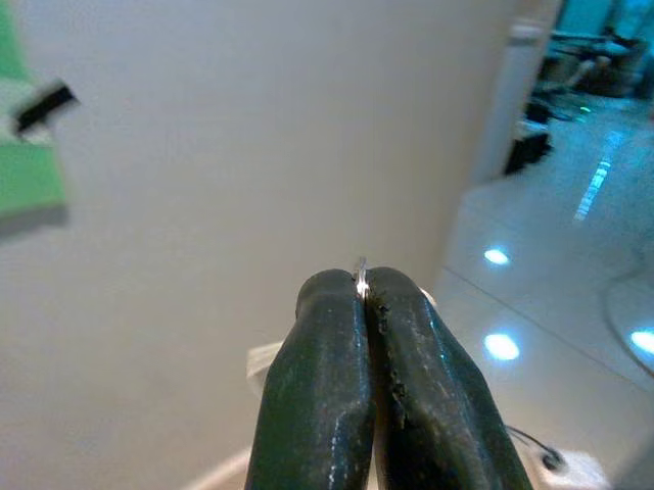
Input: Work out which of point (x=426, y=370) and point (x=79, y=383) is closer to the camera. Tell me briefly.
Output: It's point (x=426, y=370).
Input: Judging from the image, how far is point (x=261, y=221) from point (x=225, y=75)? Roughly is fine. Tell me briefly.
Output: I get 173 mm.
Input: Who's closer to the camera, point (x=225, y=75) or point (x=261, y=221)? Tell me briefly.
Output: Point (x=225, y=75) is closer.
